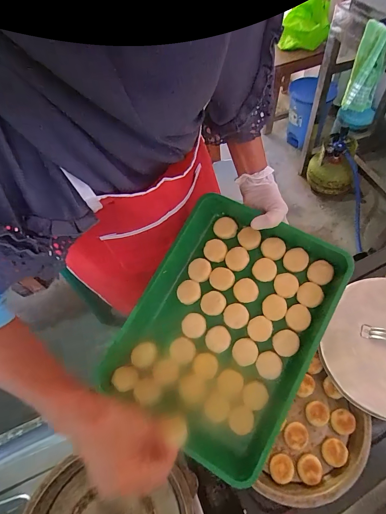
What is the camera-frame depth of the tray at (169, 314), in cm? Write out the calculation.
Edges: (295, 227), (189, 456)
Real size across the line of sight ≈ 39.6 cm
Size in pixels = sqrt((295 - 189)^2 + (456 - 227)^2) = 252 px
Focal length ≈ 280 px
Distance = focal length * real size / size in pixels = 280 * 39.6 / 252 = 44.0 cm
